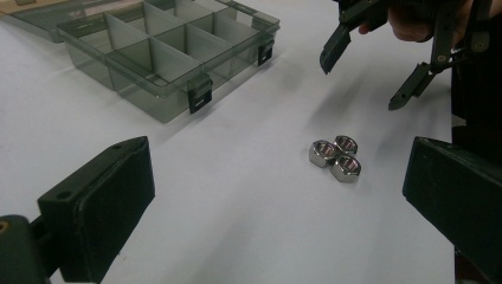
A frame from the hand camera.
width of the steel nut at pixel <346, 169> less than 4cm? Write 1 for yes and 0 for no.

1

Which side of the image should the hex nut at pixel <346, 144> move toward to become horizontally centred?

left

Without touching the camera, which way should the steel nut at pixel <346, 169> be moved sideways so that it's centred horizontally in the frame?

left

